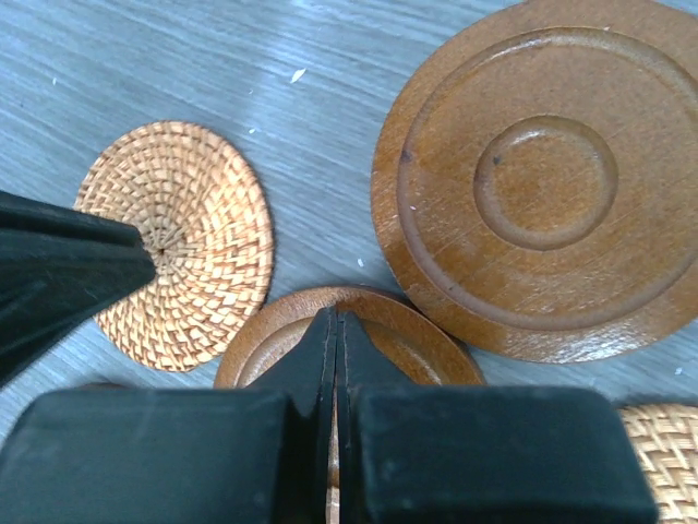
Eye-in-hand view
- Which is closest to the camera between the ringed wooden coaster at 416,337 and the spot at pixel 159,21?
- Comparing the ringed wooden coaster at 416,337 with the spot at pixel 159,21, the nearer to the camera is the ringed wooden coaster at 416,337.
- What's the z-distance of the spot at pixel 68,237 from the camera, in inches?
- The camera is separated from the spot at pixel 68,237 by 5.4 inches.
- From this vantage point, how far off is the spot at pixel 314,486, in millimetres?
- From the lens, the spot at pixel 314,486 is about 63 millimetres away.
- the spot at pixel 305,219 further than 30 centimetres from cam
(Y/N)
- N
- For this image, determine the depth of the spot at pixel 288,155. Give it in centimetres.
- In camera coordinates, the spot at pixel 288,155 has a depth of 16.7 centimetres.
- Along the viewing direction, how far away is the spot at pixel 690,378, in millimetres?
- Measured from the camera, the spot at pixel 690,378 is 127 millimetres away.
